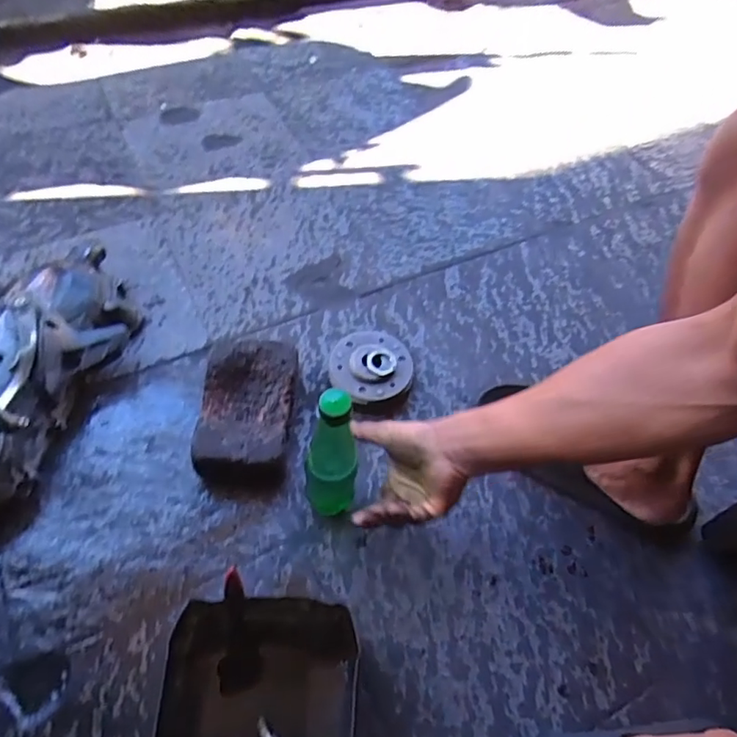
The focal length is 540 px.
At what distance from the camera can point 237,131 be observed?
40.44 inches

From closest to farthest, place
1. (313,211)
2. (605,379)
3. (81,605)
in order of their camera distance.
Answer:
1. (605,379)
2. (81,605)
3. (313,211)

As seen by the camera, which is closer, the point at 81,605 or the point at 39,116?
the point at 81,605

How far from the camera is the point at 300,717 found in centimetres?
51.5

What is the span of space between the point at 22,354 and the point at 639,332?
64.2 cm

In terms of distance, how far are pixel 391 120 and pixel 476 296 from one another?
18.66 inches

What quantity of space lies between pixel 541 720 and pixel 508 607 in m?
0.10

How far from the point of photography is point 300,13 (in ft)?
4.44

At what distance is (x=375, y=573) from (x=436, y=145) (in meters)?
0.91

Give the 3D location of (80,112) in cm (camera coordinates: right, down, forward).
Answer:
(-52.7, -46.8, 99.7)

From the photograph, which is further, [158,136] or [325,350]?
[158,136]

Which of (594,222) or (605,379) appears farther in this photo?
(594,222)

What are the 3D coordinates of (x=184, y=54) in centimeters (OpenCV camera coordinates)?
(-44.0, -75.1, 130.4)

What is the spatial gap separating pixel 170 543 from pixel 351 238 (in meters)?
0.53

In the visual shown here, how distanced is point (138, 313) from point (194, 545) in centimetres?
34.7

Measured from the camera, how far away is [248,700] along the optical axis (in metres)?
0.52

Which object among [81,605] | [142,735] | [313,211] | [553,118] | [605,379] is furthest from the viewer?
[553,118]

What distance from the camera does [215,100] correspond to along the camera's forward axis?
1.07 m

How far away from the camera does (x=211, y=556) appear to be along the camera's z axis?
0.60 m

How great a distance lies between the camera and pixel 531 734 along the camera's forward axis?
0.53 meters

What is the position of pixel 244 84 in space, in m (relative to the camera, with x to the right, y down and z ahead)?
(-0.248, -0.569, 1.094)

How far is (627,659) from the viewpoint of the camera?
0.57 metres

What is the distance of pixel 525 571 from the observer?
61.4 cm
